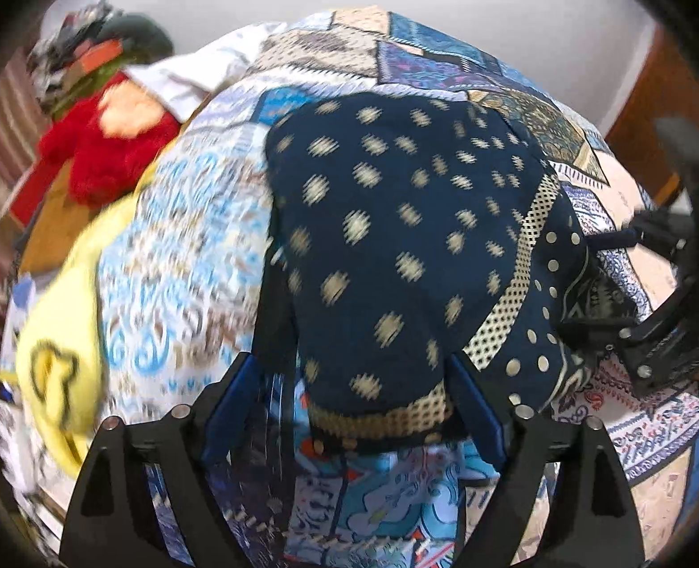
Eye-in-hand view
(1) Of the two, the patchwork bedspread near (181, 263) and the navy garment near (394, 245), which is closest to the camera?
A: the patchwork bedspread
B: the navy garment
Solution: B
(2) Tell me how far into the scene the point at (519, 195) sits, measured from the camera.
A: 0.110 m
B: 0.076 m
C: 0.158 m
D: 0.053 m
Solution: C
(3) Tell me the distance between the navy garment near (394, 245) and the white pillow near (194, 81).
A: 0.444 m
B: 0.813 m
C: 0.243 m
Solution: A
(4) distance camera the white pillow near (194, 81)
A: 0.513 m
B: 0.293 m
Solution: B
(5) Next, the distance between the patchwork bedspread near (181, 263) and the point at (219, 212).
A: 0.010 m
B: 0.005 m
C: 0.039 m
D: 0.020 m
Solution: C
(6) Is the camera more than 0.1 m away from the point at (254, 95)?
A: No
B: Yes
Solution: B
